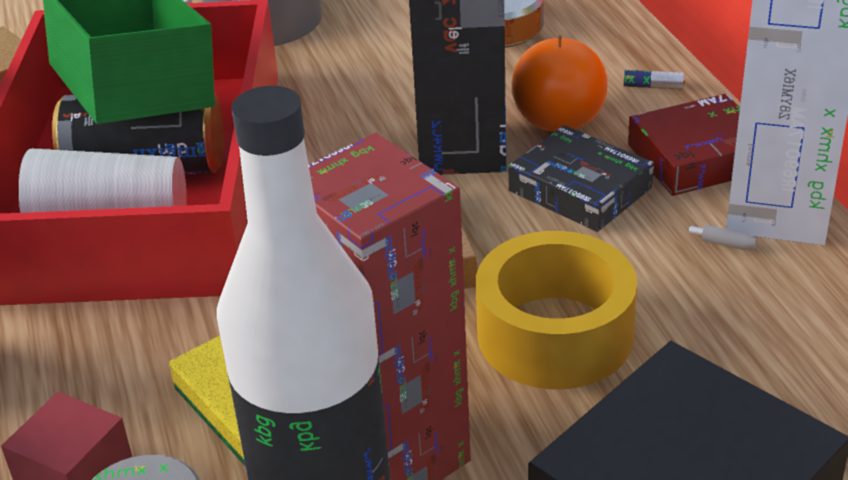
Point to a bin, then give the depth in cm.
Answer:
(133, 58), 96.2 cm

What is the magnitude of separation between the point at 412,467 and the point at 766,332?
271 mm

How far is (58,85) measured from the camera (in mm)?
1171

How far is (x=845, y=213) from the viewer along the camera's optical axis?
0.984 meters

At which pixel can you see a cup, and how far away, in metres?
(98,181), 0.952 metres

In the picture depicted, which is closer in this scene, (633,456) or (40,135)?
(633,456)

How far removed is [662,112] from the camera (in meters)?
1.052

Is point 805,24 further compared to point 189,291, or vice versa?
point 189,291

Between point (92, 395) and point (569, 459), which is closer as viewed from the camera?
point (569, 459)

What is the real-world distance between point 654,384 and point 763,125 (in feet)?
0.719

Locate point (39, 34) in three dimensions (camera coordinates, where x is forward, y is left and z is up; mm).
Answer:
(1122, 324, 173)

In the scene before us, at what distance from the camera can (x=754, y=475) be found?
0.739 meters

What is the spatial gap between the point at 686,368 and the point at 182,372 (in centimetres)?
31.6

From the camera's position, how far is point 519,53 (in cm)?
119.0

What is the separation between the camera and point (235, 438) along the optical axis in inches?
31.75

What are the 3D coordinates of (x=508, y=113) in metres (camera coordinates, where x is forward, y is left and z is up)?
(1.113, -0.071, 0.106)

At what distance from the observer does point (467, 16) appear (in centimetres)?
96.1

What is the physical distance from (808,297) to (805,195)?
0.074 metres

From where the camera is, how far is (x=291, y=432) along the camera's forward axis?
648 mm
